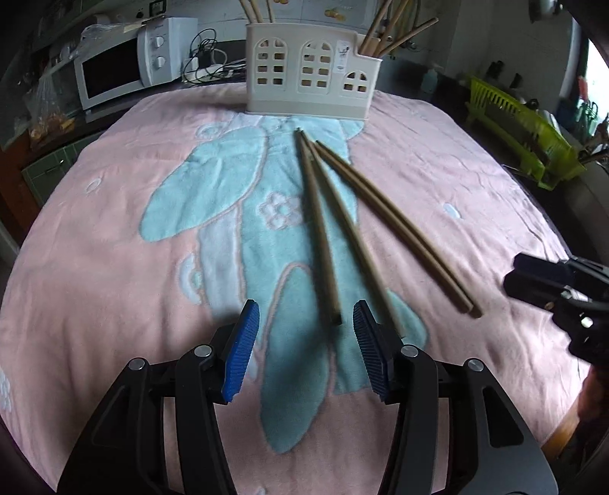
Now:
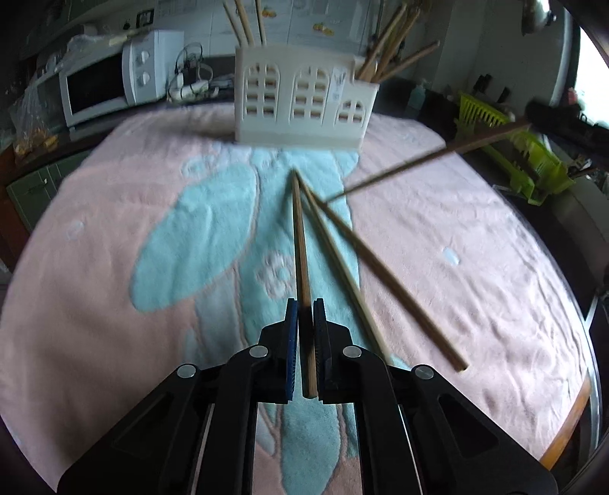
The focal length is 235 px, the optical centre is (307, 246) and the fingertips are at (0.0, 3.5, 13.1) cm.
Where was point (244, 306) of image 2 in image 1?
[243, 234]
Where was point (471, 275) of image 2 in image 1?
[471, 229]
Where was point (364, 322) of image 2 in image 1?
[358, 254]
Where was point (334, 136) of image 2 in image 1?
[339, 104]
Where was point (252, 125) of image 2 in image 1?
[263, 94]
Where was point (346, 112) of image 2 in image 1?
[351, 82]
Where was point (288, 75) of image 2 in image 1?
[295, 49]
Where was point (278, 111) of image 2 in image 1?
[287, 81]
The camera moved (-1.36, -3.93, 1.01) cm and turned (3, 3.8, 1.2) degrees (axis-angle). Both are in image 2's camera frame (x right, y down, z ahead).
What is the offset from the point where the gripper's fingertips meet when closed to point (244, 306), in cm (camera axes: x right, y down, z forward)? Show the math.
In image 1: (243, 234)
Lens distortion: small
Without the rotation = (243, 234) rotated by (-3, -3.8, -1.2) degrees = (226, 248)
Parallax in y = 248 − 306 = -58 px
Pixels from centre = 248 − 246 = 2 px
Depth = (focal length × move down − pixels from centre × move ahead) / parallax = (235 × (-3.93) − 2 × 1.01) / (-58) = (-923.55 − 2.02) / (-58) = -925.57 / (-58) = 16.0 cm
Right of the camera ≈ -4.5 cm
Down from the camera ≈ 4.3 cm
From the fingertips = (right, down, depth) − fingertips = (-4.5, 4.3, 16.0) − (0.0, 3.5, 13.1) = (-4.5, 0.8, 2.9) cm
Would closing now pinch that exact spot? no
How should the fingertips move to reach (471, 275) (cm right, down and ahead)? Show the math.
In image 1: (471, 229)
Lens distortion: too large to triangulate
Depth by eye ≈ 19.5 cm
Right of the camera ≈ 16.7 cm
Down from the camera ≈ 3.0 cm
From the fingertips = (right, down, depth) − fingertips = (16.7, 3.0, 19.5) − (0.0, 3.5, 13.1) = (16.7, -0.5, 6.4) cm
Would closing now pinch that exact spot? no
